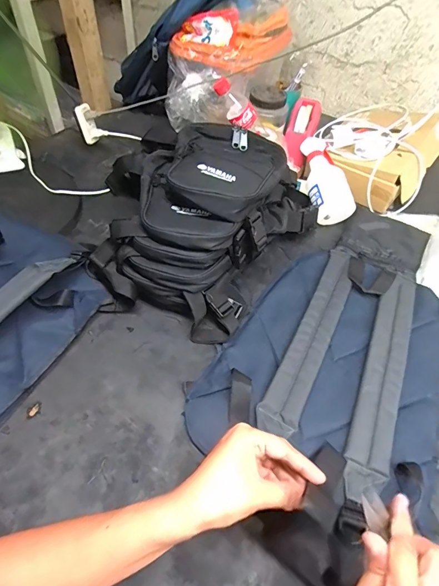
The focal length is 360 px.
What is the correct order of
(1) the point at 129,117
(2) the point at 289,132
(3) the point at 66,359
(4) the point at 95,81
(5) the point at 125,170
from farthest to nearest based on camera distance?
1. (4) the point at 95,81
2. (1) the point at 129,117
3. (2) the point at 289,132
4. (5) the point at 125,170
5. (3) the point at 66,359

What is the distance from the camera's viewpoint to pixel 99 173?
81.3 cm

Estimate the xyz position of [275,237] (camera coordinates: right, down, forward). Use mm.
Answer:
(109, -109, 710)

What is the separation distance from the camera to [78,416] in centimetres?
47.7

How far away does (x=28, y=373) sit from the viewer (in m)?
0.49

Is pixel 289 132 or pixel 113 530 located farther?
pixel 289 132

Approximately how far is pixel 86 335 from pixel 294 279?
0.36m

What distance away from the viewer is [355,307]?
60.6 cm

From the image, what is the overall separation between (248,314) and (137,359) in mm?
191

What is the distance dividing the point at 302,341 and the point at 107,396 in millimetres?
291

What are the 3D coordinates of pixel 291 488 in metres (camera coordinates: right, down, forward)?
(0.060, 0.163, 0.301)

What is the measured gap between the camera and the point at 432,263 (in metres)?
0.66

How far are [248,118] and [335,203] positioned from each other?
25.3cm

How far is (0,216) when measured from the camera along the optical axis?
0.61m

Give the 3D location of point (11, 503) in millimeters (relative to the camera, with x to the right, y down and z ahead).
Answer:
(-236, 238, 411)

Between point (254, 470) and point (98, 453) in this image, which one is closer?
point (254, 470)

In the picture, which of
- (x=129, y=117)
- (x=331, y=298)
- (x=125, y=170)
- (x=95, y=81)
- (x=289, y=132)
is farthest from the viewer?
(x=95, y=81)

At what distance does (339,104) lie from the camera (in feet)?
3.65

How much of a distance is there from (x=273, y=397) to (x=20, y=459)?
32.3cm

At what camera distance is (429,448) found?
46.5cm

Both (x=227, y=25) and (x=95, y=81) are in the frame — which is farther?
(x=95, y=81)

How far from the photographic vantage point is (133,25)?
1.37 m

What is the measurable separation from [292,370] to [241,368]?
0.07 metres
